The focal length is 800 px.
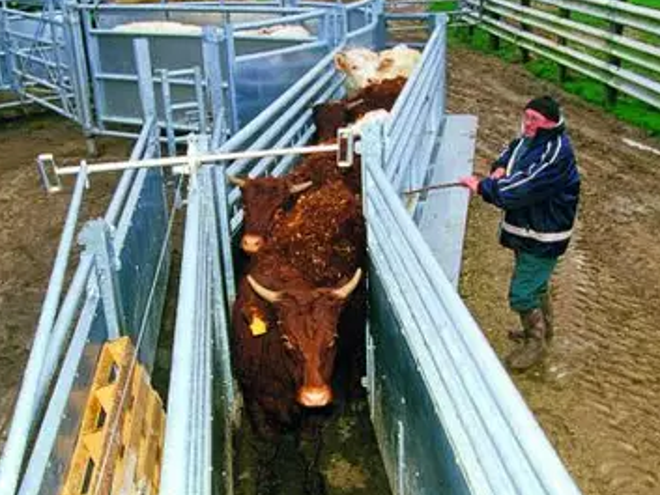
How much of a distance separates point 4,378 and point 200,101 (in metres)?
2.79

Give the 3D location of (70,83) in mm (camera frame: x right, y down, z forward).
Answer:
(-3607, -2286, 11010)

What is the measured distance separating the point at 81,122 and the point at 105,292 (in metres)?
7.26

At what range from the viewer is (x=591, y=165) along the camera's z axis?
895 cm

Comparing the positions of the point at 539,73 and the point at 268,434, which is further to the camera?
the point at 539,73

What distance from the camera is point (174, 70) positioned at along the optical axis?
9464 millimetres

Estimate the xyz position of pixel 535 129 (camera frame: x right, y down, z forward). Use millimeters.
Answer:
(1215, -698, 4706)

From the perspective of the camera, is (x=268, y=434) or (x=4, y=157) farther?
(x=4, y=157)

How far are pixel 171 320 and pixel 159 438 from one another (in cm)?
257

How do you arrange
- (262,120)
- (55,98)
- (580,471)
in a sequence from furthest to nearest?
(55,98) > (262,120) > (580,471)

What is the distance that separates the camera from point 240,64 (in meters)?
7.64

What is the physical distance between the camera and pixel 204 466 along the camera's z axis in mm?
2835

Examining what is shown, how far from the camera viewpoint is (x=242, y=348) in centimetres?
486

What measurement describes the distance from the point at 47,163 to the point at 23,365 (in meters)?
1.73

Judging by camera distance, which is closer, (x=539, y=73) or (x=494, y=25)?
(x=539, y=73)

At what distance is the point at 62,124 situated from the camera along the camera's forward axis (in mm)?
11743

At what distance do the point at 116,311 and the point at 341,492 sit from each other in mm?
1644

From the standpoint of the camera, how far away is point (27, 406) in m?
2.24

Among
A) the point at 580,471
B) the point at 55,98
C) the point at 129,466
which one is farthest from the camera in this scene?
the point at 55,98

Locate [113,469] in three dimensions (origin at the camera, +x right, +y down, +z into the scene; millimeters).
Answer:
(-697, 713, 2589)

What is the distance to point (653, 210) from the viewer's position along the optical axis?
7.62 meters

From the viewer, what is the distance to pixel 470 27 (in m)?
18.5

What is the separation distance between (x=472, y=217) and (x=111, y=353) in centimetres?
506
